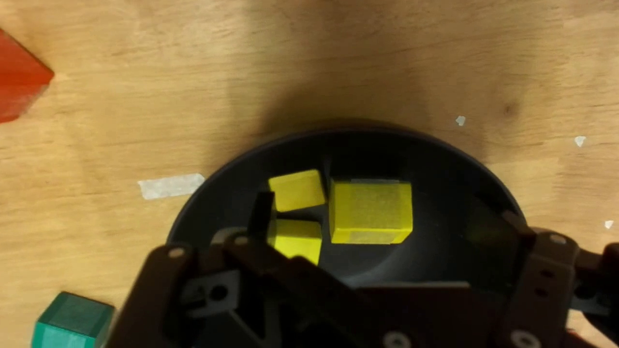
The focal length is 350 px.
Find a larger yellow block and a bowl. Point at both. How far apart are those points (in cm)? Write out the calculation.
Larger yellow block: pixel (372, 208), depth ≈ 18.1 cm
Bowl: pixel (450, 188), depth ≈ 18.7 cm
Gap in the image plane ≈ 4.3 cm
Depth gap = 18.7 - 18.1 = 0.6 cm
Straight-line distance = sqrt(gap in the image plane^2 + depth gap^2) = sqrt(4.3^2 + 0.6^2) = 4.3 cm
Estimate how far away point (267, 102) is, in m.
0.193
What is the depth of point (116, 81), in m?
0.187
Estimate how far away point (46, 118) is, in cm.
19.5
